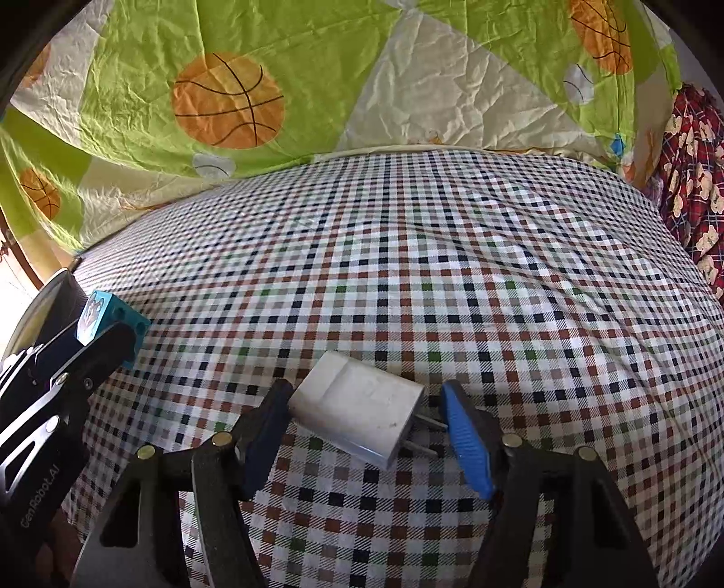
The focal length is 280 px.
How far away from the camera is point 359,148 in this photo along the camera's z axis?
1.077 ft

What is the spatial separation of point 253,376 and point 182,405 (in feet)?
0.17

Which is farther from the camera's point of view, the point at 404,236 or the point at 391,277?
the point at 404,236

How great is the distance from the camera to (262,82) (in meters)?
0.23

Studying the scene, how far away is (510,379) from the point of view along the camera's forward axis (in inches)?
4.86

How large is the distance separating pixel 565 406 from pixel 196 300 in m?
0.26

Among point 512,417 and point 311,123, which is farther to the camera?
point 311,123

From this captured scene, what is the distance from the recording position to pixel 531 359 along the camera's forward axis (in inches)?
5.03

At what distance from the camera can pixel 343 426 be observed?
98mm

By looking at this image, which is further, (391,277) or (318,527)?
(391,277)

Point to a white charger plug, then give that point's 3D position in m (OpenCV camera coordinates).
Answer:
(357, 416), at (-0.003, 0.040, 0.100)

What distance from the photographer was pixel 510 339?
13.8cm

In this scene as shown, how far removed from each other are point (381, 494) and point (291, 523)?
0.137 feet

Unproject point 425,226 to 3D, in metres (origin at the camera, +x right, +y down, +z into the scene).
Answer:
(0.049, -0.069, 0.214)

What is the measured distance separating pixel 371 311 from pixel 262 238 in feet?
0.45

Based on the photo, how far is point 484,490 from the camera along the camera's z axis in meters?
0.06

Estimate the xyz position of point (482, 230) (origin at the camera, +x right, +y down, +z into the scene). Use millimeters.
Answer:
(94, -64, 202)

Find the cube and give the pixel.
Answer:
(102,312)

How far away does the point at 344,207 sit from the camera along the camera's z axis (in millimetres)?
249
